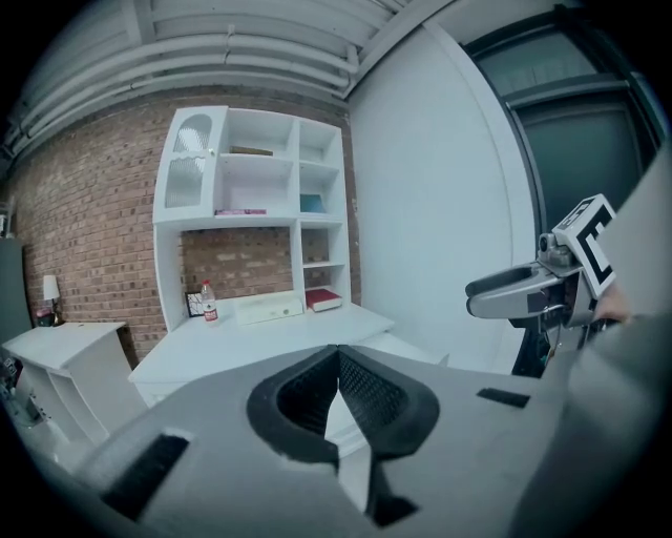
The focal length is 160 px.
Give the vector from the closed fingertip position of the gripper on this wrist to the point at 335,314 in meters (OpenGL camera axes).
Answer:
(-0.009, -0.183, -0.679)

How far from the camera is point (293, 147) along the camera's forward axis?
2.458ft

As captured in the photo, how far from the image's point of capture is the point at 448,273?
2.446 ft

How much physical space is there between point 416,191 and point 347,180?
0.648m

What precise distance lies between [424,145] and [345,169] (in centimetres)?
69.8

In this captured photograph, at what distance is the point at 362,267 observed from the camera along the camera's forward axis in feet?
4.451

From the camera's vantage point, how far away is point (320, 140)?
94.2 cm

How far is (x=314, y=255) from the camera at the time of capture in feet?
3.813

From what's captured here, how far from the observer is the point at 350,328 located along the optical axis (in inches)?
25.05

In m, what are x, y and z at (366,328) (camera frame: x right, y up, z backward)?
(0.130, -0.248, -0.626)

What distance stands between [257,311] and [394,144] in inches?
52.71

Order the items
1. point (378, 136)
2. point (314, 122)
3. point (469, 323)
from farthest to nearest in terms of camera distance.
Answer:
point (378, 136) > point (314, 122) > point (469, 323)

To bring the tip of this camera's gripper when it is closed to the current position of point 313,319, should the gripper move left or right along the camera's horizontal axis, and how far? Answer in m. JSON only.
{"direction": "left", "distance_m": 0.114}

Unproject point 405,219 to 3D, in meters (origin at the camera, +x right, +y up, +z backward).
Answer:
(0.449, 0.316, -0.942)

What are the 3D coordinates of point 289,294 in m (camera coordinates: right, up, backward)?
(-0.286, -0.163, -0.949)

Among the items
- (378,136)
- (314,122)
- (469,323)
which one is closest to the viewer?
(469,323)

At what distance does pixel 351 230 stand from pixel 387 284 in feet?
1.768

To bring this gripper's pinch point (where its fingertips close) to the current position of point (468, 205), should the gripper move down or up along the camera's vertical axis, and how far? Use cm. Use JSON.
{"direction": "up", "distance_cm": 36.1}

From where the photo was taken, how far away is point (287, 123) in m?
0.742

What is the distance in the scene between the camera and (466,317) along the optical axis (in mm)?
667

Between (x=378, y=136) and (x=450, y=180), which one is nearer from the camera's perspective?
(x=450, y=180)

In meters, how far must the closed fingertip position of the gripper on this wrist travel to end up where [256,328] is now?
0.677

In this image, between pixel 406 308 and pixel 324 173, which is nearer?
pixel 324 173

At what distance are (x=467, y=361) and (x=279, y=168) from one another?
4.989ft

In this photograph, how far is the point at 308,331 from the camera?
619 millimetres

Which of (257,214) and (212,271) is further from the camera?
(212,271)

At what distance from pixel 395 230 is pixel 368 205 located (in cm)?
34.7
